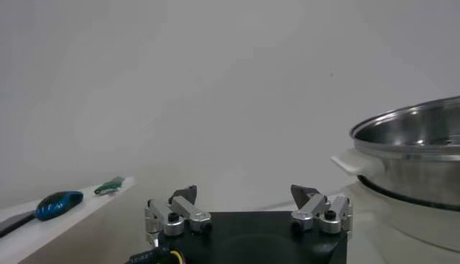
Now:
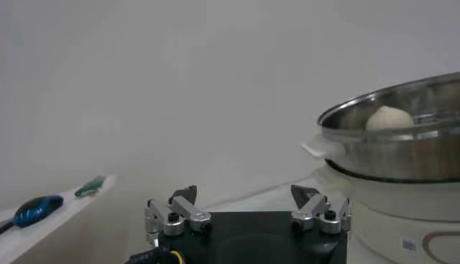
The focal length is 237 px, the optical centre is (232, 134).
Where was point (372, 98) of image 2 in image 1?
[414, 112]
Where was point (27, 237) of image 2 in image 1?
[47, 231]
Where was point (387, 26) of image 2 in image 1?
[432, 35]
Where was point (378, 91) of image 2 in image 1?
[422, 104]
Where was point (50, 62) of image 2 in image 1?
[83, 61]
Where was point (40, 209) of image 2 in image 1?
[61, 204]
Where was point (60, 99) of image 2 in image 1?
[89, 97]
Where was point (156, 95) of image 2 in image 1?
[180, 97]
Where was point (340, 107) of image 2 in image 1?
[377, 119]
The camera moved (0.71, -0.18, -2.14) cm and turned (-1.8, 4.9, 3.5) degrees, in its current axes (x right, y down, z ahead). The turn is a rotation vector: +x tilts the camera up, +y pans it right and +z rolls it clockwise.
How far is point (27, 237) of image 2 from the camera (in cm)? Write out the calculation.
Same point in image 1: (47, 231)
Lens distortion: small
With the camera's turn undone = (47, 231) rotated by (1.8, -4.9, -3.5) degrees = (22, 242)
Disparity in x = 22 - 27 = -5 px, too small to triangulate
Depth by eye ≈ 38.7 cm
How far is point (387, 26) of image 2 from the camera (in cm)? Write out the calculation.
Same point in image 1: (432, 35)
Lens distortion: small
With the camera's turn undone = (432, 35) rotated by (1.8, -4.9, -3.5) degrees = (396, 22)
Disparity in x = 396 - 387 = 9 px, too small to triangulate
Depth by eye ≈ 63.2 cm
